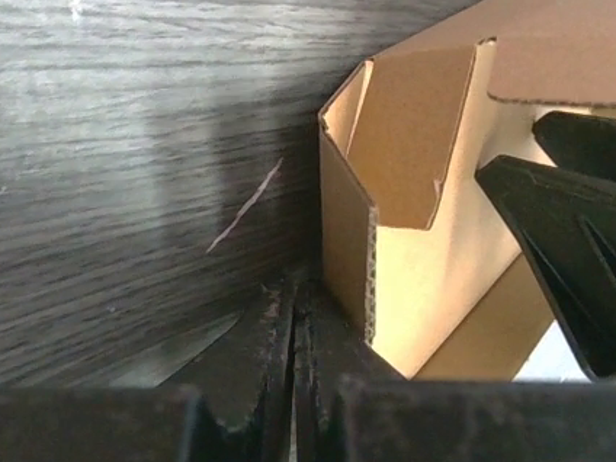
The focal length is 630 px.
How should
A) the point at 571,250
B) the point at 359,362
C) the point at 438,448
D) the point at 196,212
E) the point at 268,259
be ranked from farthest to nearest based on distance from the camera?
the point at 571,250
the point at 268,259
the point at 196,212
the point at 359,362
the point at 438,448

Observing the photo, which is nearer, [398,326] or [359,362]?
[359,362]

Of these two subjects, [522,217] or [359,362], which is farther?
[522,217]

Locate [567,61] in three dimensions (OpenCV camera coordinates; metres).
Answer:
(0.059, -0.038, 0.141)

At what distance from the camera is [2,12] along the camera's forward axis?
0.081m

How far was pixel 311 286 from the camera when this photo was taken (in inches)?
5.16

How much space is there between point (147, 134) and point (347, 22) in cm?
5.8

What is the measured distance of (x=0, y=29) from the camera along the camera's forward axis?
82 millimetres

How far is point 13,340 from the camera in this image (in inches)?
3.92

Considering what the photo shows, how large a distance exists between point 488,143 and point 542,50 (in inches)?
2.63

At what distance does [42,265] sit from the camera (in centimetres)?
9.9

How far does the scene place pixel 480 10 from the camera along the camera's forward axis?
0.175 metres

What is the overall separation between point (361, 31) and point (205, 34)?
0.048 m

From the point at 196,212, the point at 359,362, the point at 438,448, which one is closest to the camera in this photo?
the point at 438,448

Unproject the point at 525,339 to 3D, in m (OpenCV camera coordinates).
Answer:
(0.083, 0.041, 0.243)

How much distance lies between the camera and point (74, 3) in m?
0.089

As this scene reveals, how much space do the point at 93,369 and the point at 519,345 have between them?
17.5 cm

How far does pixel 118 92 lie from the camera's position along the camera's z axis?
0.099 meters

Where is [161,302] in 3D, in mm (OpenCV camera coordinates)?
(-29, 14, 123)

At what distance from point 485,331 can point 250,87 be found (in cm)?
16.1

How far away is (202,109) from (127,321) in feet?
0.138

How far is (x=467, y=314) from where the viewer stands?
0.251 m

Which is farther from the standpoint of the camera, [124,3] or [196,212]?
[196,212]
